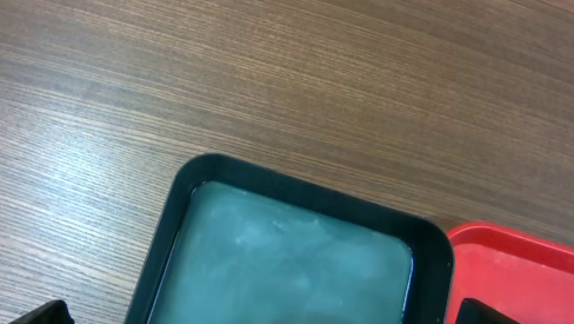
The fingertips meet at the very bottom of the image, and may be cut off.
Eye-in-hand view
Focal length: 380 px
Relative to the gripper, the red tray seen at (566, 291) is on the right.
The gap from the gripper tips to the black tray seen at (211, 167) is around 17 cm.
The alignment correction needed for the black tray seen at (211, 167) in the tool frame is 4 cm left and 3 cm down.
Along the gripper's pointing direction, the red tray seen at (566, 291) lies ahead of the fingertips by 16 cm.
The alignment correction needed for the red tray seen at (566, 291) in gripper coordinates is 23 cm right and 13 cm down.
